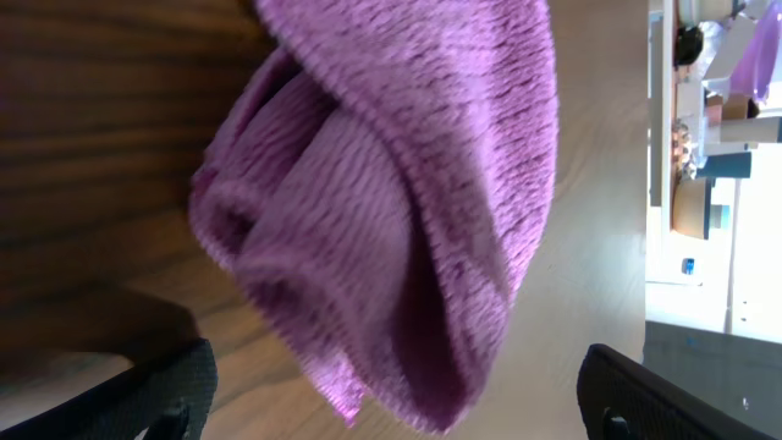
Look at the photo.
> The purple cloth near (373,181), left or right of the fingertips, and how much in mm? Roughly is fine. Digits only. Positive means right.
-3
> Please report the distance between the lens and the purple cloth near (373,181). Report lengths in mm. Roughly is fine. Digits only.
83
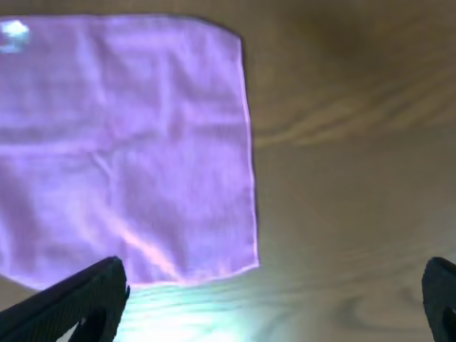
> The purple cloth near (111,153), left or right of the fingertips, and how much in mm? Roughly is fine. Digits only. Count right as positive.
-168
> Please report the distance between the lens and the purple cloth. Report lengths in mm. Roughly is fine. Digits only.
324
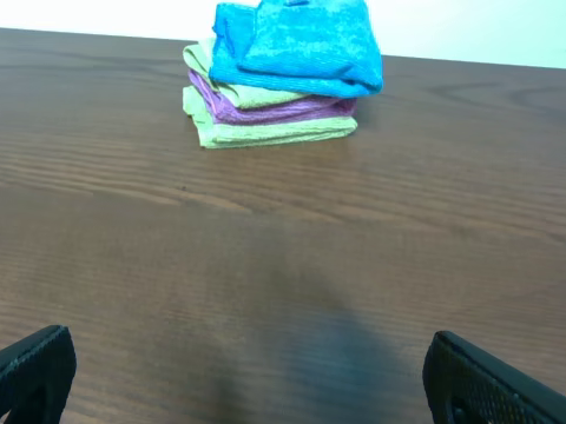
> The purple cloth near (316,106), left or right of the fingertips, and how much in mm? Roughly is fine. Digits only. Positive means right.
66
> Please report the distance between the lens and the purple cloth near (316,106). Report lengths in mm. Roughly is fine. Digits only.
361
